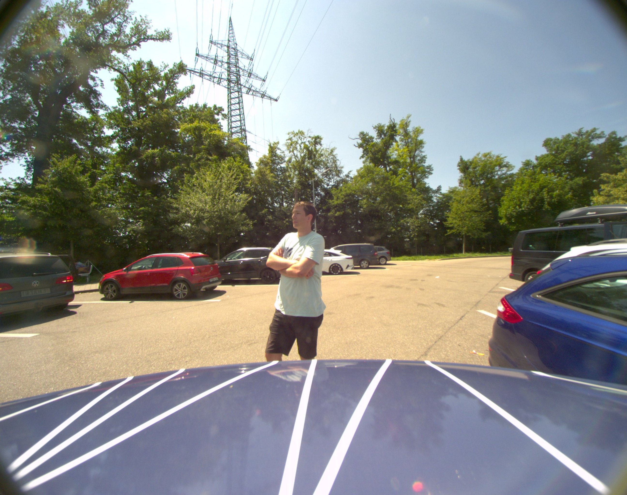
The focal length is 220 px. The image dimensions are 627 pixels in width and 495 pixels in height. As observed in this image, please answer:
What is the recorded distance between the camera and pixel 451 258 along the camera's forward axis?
21951mm

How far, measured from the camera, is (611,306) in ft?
4.16

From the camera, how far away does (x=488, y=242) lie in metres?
36.1

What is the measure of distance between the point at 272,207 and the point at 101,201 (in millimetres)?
15229

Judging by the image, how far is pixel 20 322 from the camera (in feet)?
18.2

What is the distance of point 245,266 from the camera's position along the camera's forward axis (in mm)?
9484

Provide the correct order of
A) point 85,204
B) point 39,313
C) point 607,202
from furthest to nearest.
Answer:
point 607,202 → point 85,204 → point 39,313

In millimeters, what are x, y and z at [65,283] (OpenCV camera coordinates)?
(-6556, 875, 5800)

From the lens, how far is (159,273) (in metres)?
6.77

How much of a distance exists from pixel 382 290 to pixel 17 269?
35.9 ft

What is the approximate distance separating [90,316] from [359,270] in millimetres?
12786

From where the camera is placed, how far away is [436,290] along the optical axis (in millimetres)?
7857

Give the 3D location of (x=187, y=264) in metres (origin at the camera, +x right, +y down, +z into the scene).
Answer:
(-4.08, 0.46, 7.06)

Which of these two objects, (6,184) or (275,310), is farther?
(6,184)

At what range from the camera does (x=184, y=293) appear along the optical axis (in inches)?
273

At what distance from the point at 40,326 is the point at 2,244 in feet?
63.2

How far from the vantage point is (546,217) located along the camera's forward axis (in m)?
23.3

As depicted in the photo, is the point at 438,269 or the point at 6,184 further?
the point at 6,184

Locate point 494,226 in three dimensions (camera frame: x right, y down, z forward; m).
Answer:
(31.62, -4.11, 38.66)

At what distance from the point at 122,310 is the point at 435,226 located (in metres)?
40.2

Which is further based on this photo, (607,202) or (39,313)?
(607,202)

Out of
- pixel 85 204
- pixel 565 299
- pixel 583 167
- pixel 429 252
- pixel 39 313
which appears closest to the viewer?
pixel 565 299

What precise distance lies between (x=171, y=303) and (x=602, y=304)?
8613mm
